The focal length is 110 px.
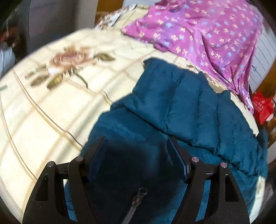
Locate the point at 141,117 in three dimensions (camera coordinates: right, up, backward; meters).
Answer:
(0.007, -0.007, -0.156)

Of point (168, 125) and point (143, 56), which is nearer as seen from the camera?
point (168, 125)

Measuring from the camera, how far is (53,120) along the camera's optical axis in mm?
136

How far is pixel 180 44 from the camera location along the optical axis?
49.2 cm

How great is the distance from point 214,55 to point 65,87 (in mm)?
957

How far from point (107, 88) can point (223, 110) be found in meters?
0.283

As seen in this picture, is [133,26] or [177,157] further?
[133,26]

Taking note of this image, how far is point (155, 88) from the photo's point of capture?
17.7 cm

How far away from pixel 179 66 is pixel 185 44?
0.263m

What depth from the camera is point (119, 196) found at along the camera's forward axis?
3.70 inches

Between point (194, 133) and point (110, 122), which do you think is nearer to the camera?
point (110, 122)

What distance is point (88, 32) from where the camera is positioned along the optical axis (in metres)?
0.386

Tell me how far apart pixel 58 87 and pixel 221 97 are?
1.624ft

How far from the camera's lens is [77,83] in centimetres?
19.7

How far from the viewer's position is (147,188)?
10.6 cm

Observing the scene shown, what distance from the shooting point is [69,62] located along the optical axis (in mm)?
237

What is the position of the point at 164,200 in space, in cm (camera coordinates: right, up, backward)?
(3.5, -11.1, -9.6)
